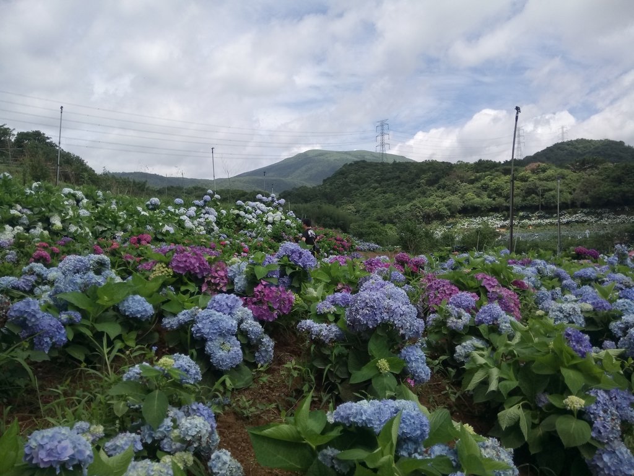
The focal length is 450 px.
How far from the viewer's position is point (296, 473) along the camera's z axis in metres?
1.76

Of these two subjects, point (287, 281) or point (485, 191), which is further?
point (485, 191)

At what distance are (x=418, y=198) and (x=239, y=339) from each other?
115ft

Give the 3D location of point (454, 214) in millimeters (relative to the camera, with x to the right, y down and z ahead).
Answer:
(9697, -1634, 31812)

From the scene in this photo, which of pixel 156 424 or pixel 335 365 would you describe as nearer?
pixel 156 424

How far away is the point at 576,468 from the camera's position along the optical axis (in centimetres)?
205

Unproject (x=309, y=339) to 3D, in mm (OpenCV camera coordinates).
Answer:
(-45, 582, 2600)

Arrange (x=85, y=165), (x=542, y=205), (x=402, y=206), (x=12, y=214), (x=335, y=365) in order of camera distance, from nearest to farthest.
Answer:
(x=335, y=365)
(x=12, y=214)
(x=85, y=165)
(x=542, y=205)
(x=402, y=206)

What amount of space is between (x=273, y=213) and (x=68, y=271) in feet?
30.0

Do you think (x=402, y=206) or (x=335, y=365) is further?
(x=402, y=206)

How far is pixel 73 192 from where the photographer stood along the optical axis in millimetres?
7371

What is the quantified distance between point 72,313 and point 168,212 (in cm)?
690

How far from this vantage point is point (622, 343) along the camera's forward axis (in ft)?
8.84

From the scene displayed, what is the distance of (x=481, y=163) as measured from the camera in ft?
132

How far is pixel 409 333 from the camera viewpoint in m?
2.12

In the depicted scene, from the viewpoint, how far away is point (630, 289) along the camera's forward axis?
3.48 metres

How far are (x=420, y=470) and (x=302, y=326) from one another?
1168mm

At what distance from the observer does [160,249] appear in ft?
11.1

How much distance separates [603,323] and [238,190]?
19849 mm

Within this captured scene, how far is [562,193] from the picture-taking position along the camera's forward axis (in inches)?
1081

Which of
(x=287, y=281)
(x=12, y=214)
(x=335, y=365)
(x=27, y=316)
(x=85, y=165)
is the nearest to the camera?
(x=27, y=316)

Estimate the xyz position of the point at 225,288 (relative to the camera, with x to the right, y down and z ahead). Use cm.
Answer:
(-59, 32, 291)

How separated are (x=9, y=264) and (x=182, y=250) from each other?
5.01ft
